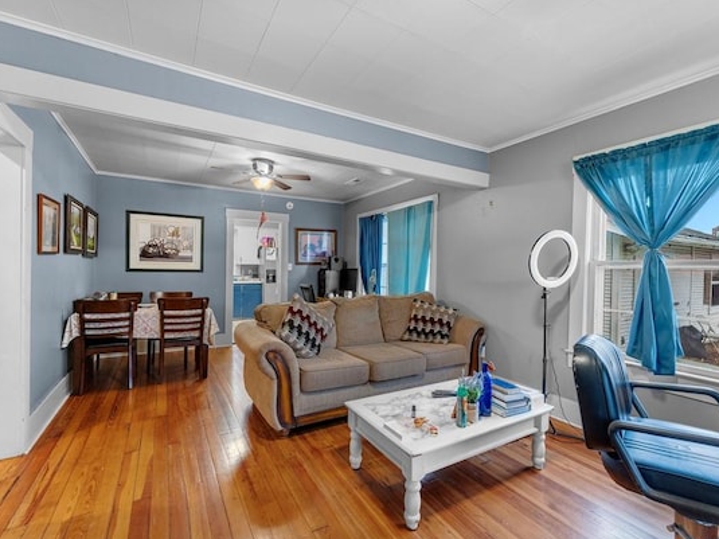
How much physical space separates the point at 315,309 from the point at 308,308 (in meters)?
0.16

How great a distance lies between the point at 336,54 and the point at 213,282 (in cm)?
438

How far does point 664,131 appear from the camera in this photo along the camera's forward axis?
250cm

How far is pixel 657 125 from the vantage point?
2.54m

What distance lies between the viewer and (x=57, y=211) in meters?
3.00

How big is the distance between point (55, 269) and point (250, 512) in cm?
270

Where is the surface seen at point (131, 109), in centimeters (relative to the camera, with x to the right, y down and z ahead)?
(-138, -96, 213)

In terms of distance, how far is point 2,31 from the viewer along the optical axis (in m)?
1.86

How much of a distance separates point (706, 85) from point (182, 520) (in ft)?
13.3

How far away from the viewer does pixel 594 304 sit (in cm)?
294

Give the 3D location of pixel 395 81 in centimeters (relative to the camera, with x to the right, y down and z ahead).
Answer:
(25, -130, 246)

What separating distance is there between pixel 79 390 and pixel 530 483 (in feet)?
13.0

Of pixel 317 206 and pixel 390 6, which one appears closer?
pixel 390 6

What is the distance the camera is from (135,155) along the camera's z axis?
13.4 ft

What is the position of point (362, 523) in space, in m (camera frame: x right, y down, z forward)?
(0.01, 1.28, 1.77)

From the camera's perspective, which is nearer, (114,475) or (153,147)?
(114,475)

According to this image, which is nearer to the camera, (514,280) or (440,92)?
(440,92)

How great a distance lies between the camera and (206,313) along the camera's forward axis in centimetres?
400

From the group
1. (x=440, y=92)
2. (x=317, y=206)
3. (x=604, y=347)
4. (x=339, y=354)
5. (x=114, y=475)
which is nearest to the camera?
(x=604, y=347)

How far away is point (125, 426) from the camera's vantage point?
2.76 metres

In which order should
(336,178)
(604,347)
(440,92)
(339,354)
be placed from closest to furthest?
1. (604,347)
2. (440,92)
3. (339,354)
4. (336,178)

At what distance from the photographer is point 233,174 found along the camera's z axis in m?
4.82

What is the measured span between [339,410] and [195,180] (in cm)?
411
